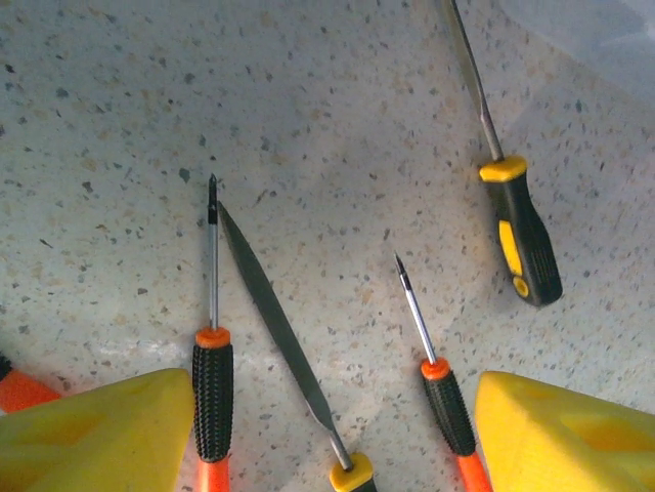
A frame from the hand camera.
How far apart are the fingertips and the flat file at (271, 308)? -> about 5.2 cm
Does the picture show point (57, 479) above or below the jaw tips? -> below
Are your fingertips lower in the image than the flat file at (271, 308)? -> yes
